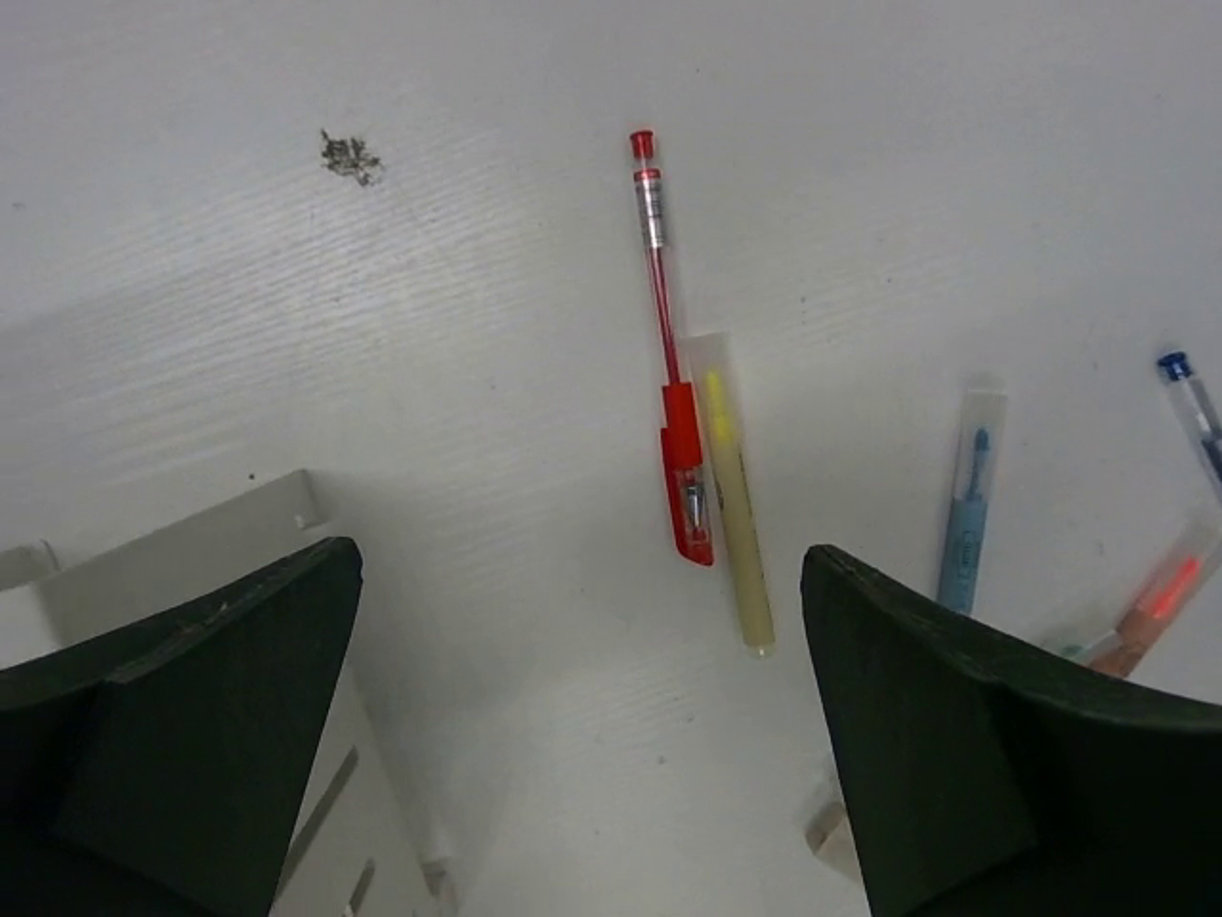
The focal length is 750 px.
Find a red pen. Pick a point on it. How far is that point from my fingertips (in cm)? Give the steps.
Where the fingertips would meet: pixel (575, 555), depth ≈ 14.9 cm
Red pen: pixel (680, 434), depth ≈ 25.8 cm
Forward = object depth - fingertip depth = 25.8 - 14.9 = 10.9 cm
Right of the fingertips ≈ 3.2 cm
Down from the fingertips ≈ -2.9 cm
Straight-line distance = √(forward² + right² + down²) = √(10.9² + 3.2² + (-2.9)²) = 11.7 cm
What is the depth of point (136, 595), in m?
0.17
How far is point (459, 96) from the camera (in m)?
0.24
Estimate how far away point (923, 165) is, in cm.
24.9
